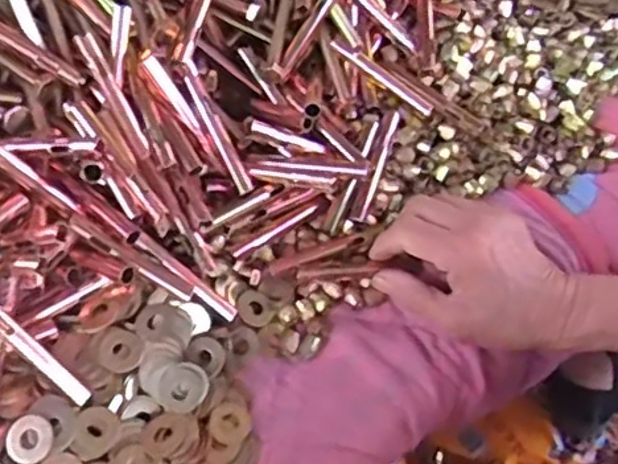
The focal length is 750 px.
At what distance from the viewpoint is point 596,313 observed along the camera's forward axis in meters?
0.458

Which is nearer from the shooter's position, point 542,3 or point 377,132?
point 377,132

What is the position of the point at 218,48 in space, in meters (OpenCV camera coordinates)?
(-0.066, -0.134, 0.543)

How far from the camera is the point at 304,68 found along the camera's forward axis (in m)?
0.547

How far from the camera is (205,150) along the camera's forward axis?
1.612 feet

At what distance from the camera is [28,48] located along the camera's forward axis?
457 mm

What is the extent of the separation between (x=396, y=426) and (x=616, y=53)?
14.40 inches

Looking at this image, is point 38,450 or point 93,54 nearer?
point 38,450

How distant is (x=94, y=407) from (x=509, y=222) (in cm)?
27.3

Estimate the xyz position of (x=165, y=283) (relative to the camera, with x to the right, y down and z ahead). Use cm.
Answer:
(-8.5, 3.0, 45.2)

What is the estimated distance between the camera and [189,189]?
0.465 m

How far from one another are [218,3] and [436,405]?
31.5 centimetres

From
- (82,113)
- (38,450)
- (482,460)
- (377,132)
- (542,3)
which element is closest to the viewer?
(38,450)

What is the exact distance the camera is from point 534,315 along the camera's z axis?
1.503 ft

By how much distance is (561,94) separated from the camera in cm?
57.2

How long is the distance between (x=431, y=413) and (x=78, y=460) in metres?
0.205

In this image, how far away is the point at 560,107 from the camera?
56.7cm

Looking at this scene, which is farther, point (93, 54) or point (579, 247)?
point (579, 247)

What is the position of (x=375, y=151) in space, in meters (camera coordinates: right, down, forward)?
(0.047, -0.057, 0.533)

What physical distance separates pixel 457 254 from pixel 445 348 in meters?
0.065

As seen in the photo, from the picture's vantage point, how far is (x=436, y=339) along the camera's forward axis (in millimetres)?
484

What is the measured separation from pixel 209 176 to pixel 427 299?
162 mm

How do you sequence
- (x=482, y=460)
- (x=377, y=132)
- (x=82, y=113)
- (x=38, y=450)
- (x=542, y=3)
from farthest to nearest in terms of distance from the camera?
1. (x=482, y=460)
2. (x=542, y=3)
3. (x=377, y=132)
4. (x=82, y=113)
5. (x=38, y=450)
